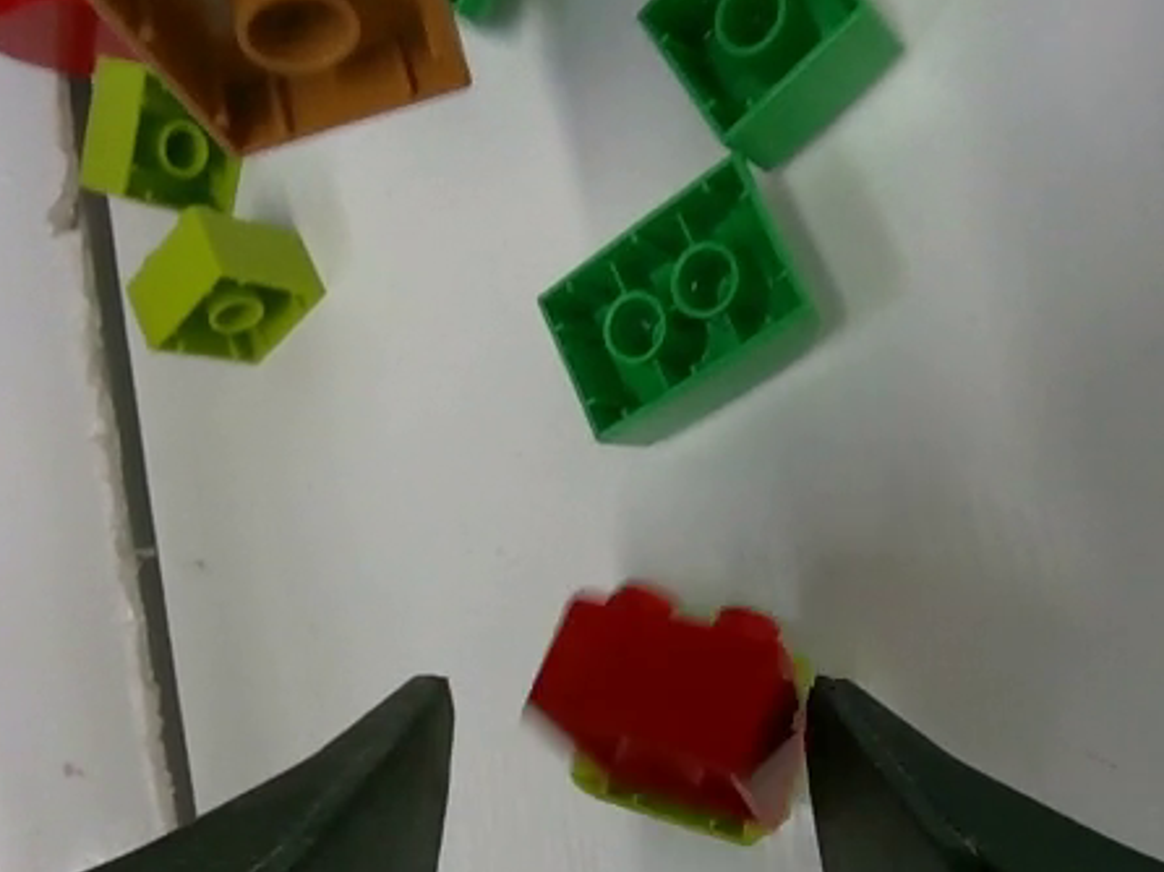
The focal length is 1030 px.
The green brick at pixel column 687, row 309 — how wide is it in reality? I need it in metres. Reply in plain English.
The green brick at pixel column 687, row 309 is roughly 0.045 m across.
Do you know how wide the lime brick at pixel column 228, row 283 is? I need it in metres. Reply in plain English.
The width across the lime brick at pixel column 228, row 283 works out to 0.042 m.
Let me know the depth of the lime brick at pixel column 228, row 283. I need it in metres. Reply in plain English.
The estimated depth of the lime brick at pixel column 228, row 283 from the camera is 0.244 m.
